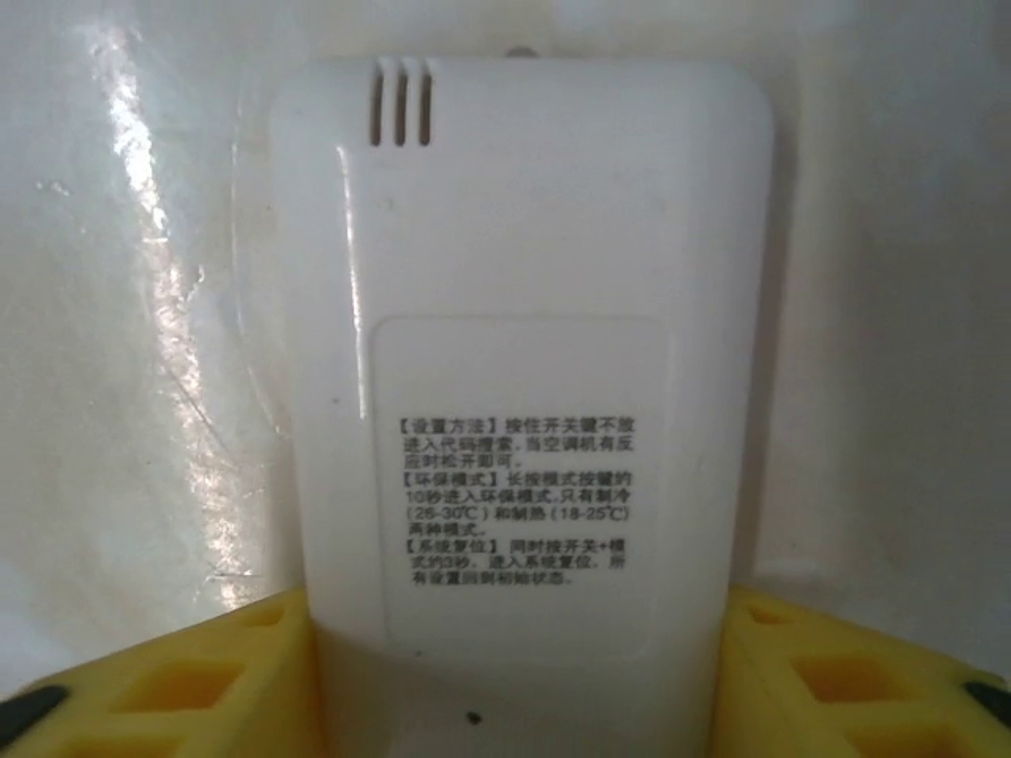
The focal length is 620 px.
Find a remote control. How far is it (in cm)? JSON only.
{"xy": [522, 316], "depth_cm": 6.5}
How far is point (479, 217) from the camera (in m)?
0.063
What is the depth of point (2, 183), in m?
0.079
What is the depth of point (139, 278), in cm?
8.2
